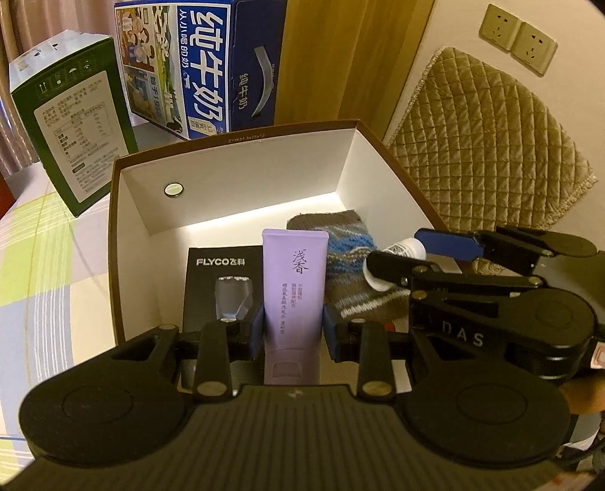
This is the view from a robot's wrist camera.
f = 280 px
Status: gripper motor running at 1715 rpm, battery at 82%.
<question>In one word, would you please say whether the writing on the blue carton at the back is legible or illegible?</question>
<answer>Legible</answer>
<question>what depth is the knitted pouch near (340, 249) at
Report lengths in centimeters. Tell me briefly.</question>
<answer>27.6 cm, roughly.</answer>
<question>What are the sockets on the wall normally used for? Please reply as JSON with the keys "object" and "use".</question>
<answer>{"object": "wall sockets", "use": "supplying electricity to plugged-in devices"}</answer>
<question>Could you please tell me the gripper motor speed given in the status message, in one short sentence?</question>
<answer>The gripper motor is running at 1715 rpm.</answer>
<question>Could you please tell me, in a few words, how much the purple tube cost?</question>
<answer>Sorry, I can't tell its price.</answer>
